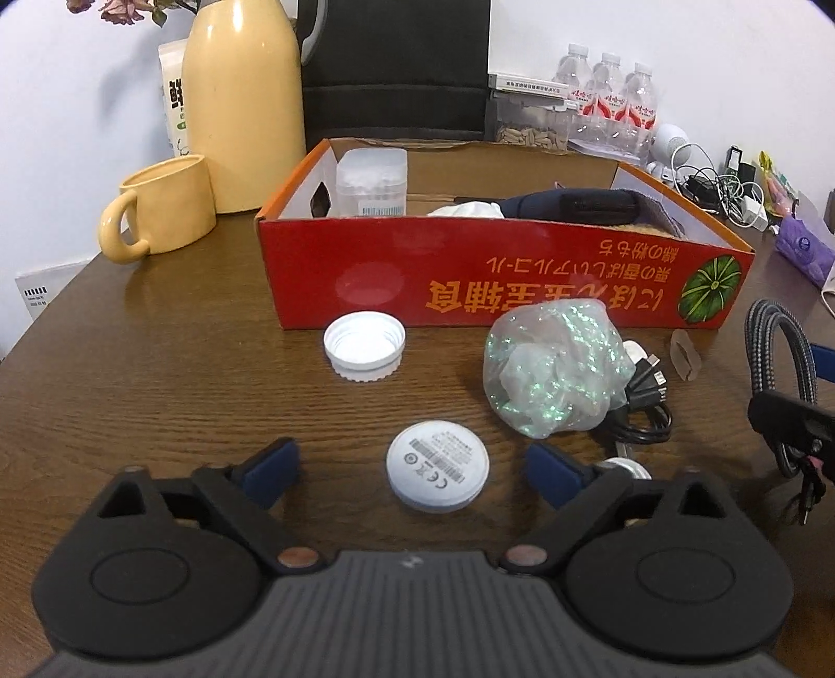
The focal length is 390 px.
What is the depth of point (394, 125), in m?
0.459
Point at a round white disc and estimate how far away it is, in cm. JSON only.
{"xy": [437, 465], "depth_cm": 14.5}
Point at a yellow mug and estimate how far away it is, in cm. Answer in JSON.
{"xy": [162, 209], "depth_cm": 28.7}
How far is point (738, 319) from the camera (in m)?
0.252
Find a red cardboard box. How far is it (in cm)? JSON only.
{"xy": [496, 277], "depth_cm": 20.1}
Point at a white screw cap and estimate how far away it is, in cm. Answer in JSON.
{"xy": [364, 347], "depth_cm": 18.8}
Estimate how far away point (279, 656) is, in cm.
3.6
